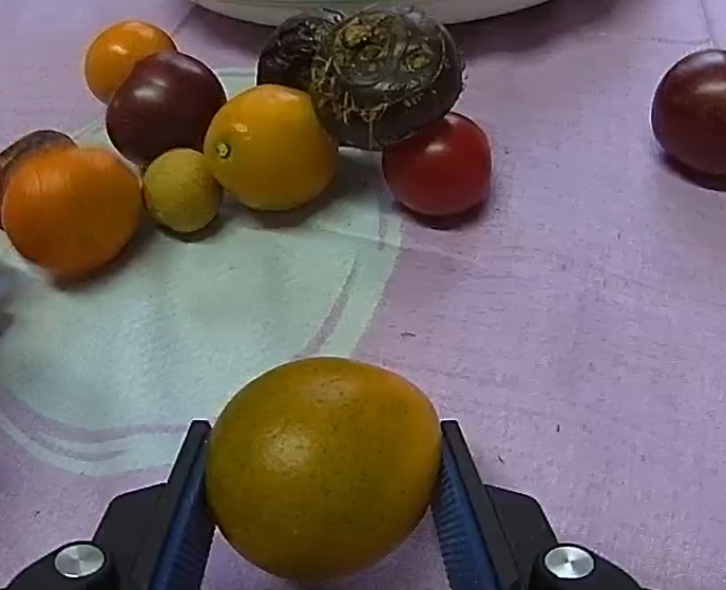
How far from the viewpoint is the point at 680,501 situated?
0.125 metres

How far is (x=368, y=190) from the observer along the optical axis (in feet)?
0.651

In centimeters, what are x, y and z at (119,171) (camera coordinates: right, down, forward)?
(-7.1, -3.6, 17.9)

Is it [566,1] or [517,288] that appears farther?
[566,1]

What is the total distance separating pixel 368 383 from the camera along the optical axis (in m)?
0.105

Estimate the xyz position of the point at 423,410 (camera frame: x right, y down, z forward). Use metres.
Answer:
(0.010, 0.019, 0.107)

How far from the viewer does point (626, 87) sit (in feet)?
0.699

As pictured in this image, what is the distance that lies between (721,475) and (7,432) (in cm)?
18.2

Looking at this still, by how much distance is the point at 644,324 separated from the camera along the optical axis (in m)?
0.155

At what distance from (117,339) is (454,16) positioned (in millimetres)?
161

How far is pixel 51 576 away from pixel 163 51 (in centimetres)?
21.1

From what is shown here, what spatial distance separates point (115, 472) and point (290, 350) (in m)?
0.055

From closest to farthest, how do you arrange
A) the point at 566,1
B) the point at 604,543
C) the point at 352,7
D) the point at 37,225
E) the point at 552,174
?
1. the point at 604,543
2. the point at 37,225
3. the point at 552,174
4. the point at 352,7
5. the point at 566,1

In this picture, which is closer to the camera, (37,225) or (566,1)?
(37,225)

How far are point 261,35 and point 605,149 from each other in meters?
0.154

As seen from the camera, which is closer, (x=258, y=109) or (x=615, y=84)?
(x=258, y=109)

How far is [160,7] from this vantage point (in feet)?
0.987

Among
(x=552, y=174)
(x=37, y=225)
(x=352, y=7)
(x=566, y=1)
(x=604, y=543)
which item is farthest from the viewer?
(x=566, y=1)

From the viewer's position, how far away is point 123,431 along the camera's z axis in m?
0.156

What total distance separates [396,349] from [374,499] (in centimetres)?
6.8

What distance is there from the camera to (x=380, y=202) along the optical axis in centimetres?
19.5

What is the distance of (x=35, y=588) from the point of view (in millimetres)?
69

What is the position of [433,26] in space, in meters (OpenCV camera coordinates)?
(0.019, -0.071, 0.163)
